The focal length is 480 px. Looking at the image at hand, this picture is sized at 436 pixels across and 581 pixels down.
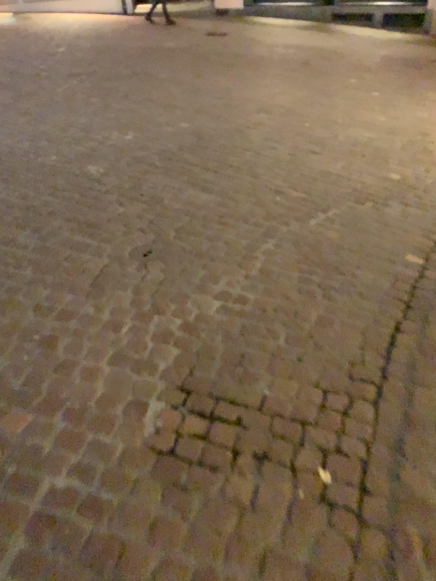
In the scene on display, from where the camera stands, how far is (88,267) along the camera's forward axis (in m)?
2.40

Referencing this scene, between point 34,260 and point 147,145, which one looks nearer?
point 34,260

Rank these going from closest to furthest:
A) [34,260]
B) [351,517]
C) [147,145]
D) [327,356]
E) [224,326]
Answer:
1. [351,517]
2. [327,356]
3. [224,326]
4. [34,260]
5. [147,145]

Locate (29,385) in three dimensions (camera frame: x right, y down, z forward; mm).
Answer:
(-673, 365, 1706)

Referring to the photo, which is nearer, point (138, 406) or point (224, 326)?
point (138, 406)

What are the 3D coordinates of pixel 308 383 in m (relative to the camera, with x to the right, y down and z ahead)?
(0.34, 0.37, 1.76)

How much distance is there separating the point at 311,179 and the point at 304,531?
2.77 m

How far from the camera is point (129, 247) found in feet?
8.52

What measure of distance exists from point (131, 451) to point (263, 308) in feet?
3.02

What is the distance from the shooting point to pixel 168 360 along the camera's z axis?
1.84m

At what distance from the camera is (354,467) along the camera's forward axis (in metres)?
1.45

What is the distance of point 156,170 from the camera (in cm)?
363

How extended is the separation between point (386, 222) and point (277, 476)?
2.04 m

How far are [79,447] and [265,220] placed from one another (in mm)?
1867

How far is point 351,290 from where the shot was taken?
2.30 meters

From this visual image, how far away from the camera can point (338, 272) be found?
243cm

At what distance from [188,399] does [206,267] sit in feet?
2.96

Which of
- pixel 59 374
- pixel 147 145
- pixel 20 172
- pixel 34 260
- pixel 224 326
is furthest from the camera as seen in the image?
pixel 147 145

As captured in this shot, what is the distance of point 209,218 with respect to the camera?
2943 mm

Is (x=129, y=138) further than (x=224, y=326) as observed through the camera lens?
Yes

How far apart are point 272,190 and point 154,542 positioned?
2.57 m

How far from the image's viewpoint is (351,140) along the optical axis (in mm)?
4484

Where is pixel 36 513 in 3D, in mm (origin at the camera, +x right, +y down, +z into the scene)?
(-491, 621, 1291)
